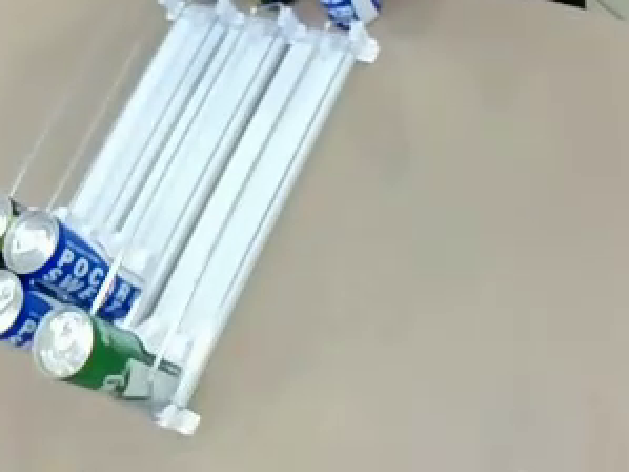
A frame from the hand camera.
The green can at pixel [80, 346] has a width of five centimetres.
